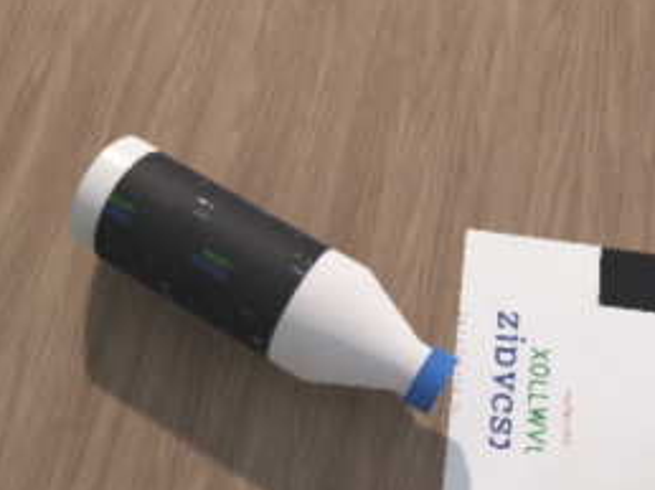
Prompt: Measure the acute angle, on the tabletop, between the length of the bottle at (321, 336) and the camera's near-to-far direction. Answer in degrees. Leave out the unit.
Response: 62

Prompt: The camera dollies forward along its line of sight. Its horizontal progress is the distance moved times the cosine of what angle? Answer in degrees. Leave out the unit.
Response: 66

